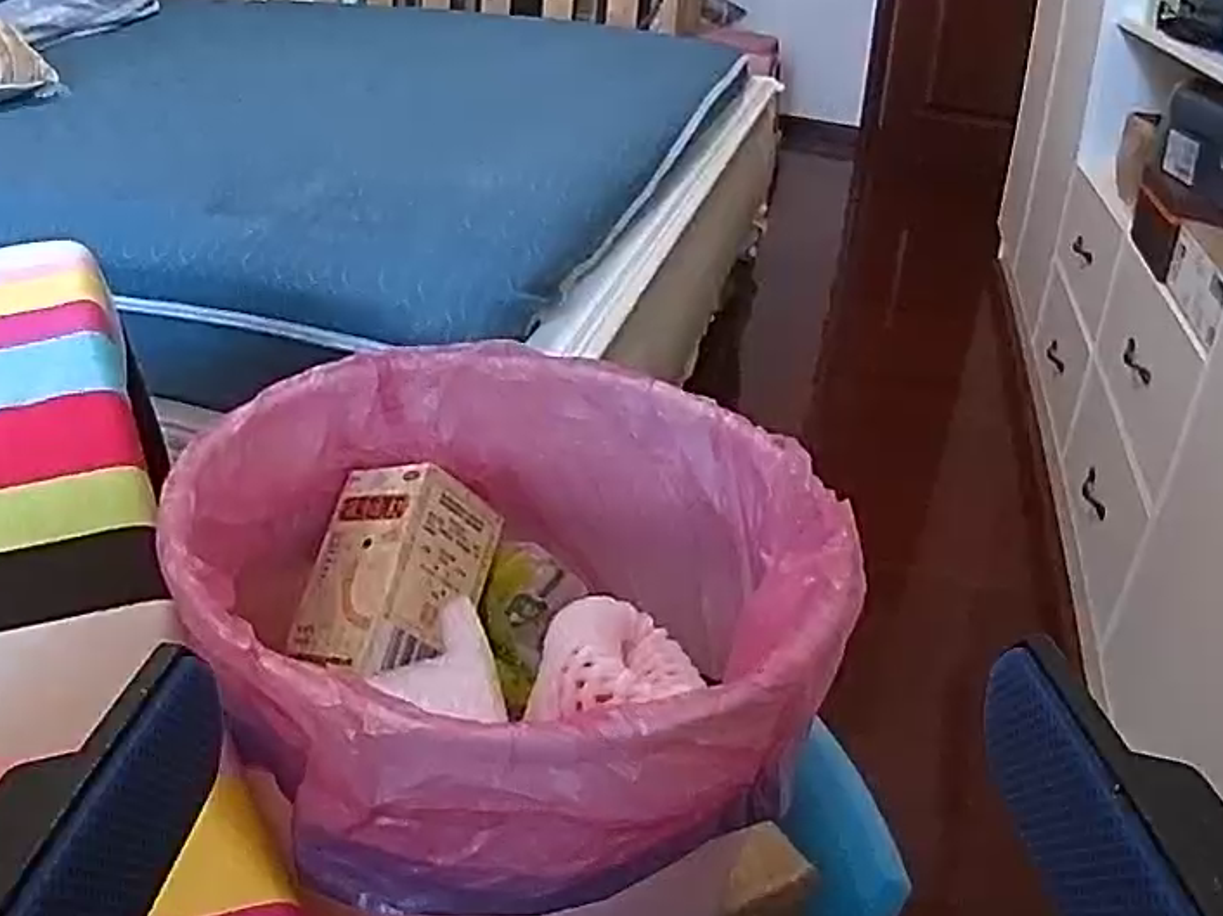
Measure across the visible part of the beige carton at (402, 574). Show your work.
Physical span ≈ 6.4 cm
Edges: (321, 545), (469, 598)
Span in the image = √((469 - 321)² + (598 - 545)²) = 157 px
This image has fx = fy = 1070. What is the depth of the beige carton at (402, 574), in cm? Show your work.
Depth = focal length · physical span / span in the image = 1070 · 6.4 / 157 = 43.6 cm
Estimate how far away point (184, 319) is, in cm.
93.7
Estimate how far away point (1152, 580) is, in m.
1.08
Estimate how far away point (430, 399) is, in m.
0.45
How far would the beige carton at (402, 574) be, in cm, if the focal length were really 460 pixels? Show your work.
Depth = focal length · physical span / span in the image = 460 · 6.4 / 157 = 18.8 cm
